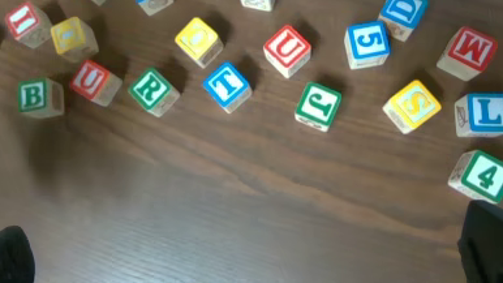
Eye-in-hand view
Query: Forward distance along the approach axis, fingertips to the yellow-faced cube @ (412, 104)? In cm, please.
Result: 22.9
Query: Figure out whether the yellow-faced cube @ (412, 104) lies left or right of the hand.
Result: right
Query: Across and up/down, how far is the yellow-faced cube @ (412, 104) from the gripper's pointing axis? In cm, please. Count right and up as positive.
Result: [14.0, -7.5]
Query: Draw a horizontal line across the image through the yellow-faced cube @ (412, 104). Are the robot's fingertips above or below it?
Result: below
